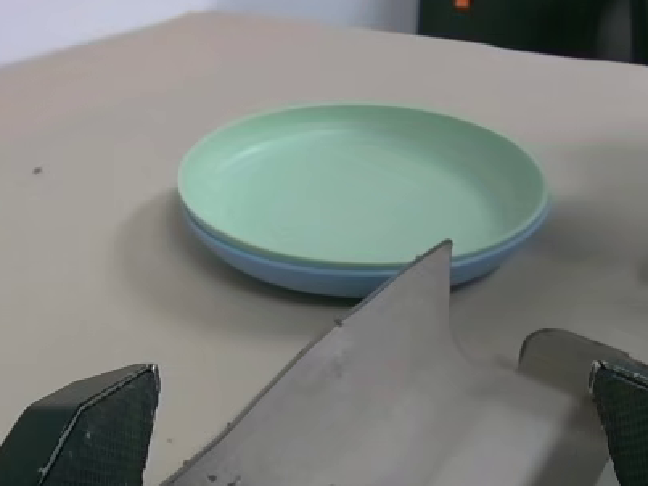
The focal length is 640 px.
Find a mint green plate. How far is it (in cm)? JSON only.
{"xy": [314, 184], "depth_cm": 37.8}
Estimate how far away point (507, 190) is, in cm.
34.8
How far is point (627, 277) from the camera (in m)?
0.303
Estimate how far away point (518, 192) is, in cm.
34.1
